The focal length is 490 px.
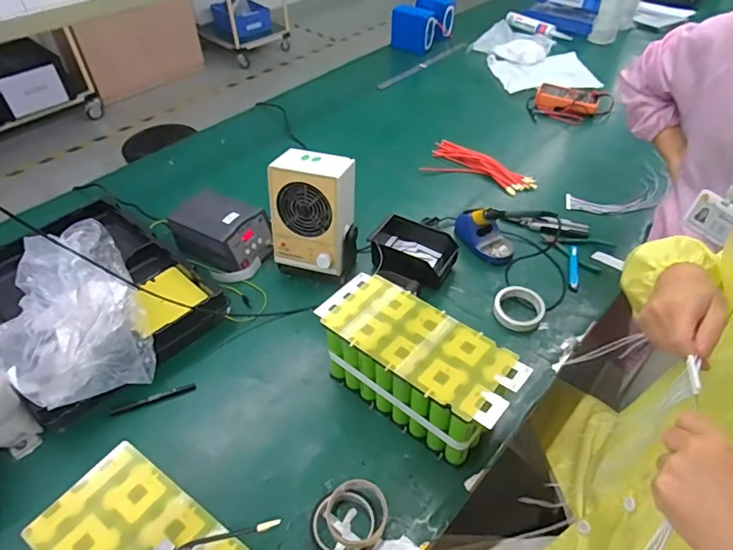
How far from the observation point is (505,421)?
0.776 meters

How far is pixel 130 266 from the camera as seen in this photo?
976 mm

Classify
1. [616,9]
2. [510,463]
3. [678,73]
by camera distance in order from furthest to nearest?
[616,9]
[510,463]
[678,73]

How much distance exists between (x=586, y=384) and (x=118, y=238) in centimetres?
125.8

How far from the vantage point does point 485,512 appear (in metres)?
1.173

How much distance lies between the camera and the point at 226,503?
2.385ft

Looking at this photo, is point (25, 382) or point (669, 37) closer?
point (25, 382)

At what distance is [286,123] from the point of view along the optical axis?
1463 mm

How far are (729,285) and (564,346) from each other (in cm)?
42.9

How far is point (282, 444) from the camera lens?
30.73 inches

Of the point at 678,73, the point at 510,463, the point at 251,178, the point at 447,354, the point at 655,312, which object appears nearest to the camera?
the point at 655,312

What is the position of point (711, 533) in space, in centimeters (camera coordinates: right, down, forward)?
(26.5, 19.9, 37.6)

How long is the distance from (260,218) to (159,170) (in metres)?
0.442

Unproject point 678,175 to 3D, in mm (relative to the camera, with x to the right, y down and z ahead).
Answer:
(645, -205, 1010)

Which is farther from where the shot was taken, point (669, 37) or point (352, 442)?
point (669, 37)

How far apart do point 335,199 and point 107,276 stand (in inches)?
16.75

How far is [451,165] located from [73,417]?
1033 millimetres

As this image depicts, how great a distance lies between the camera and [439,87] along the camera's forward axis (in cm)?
163.9

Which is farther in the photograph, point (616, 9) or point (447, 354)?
point (616, 9)

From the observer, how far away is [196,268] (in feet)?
3.224

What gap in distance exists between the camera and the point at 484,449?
750mm

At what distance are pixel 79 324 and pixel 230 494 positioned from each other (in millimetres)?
345

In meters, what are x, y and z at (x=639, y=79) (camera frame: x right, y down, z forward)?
(0.583, -0.417, 1.044)
